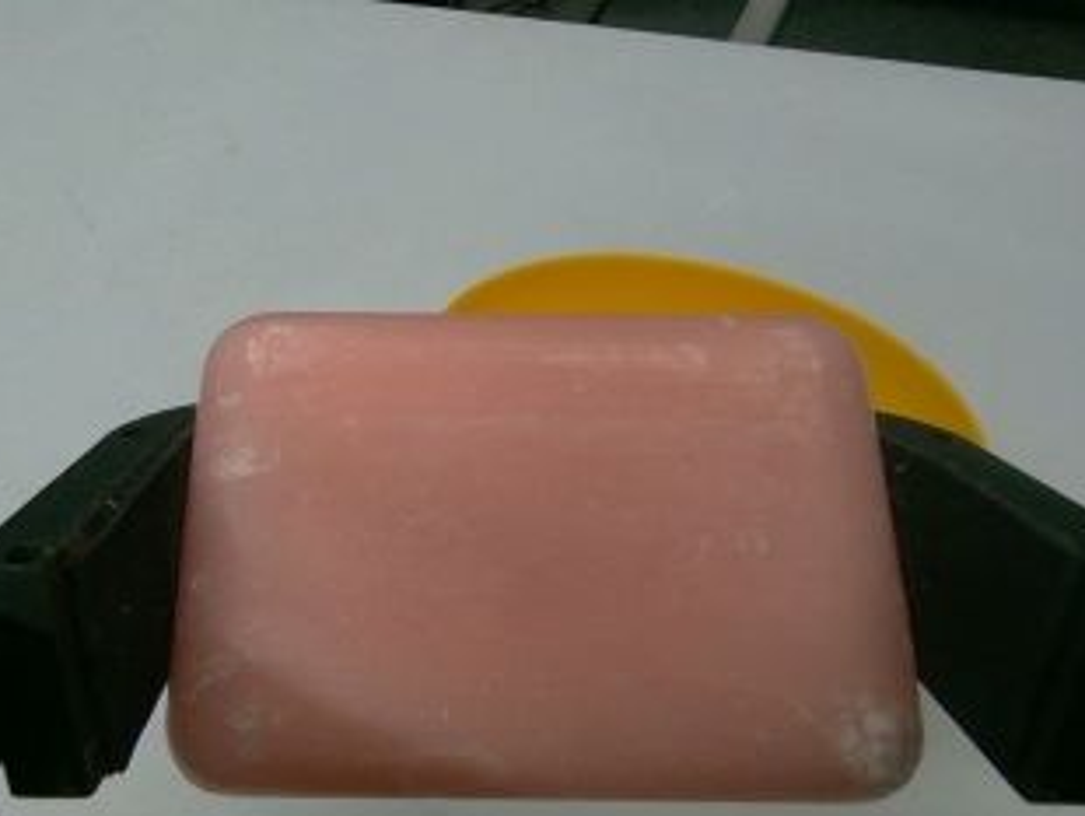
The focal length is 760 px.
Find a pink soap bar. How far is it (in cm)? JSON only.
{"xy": [540, 583], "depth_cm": 7.7}
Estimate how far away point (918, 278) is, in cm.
25.3
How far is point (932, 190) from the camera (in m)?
0.27
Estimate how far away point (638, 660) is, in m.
0.07
